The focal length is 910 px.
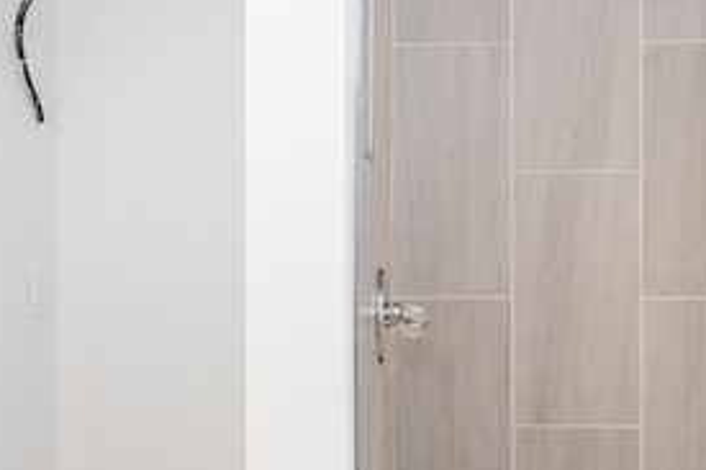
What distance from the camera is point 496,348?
2098mm

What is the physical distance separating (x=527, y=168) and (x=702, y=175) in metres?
0.40

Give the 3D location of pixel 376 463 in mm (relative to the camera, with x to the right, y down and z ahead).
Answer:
(40, 375, 1529)

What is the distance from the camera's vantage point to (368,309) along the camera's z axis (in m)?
1.20

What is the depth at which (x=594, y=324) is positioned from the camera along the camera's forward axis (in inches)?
81.4

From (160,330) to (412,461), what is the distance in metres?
0.66

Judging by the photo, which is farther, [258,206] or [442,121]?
[442,121]

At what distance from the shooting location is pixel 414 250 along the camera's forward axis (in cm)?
211

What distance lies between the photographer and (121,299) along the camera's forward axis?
7.21 ft

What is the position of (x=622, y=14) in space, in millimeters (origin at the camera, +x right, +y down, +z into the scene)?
(617, -505, 2023)

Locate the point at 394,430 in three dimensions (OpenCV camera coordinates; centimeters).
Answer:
(10, 44, 208)

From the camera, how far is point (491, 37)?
2.06 m

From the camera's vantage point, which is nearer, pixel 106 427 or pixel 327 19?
pixel 327 19

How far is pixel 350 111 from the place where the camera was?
996 mm

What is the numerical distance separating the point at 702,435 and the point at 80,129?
5.27 feet

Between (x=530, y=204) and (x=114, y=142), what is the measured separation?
99 cm

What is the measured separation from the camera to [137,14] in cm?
215

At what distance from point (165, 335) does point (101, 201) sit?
1.16ft

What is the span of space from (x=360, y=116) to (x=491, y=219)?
3.60ft

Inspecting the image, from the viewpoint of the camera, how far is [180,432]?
2.20 m

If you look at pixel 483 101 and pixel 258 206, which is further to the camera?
pixel 483 101
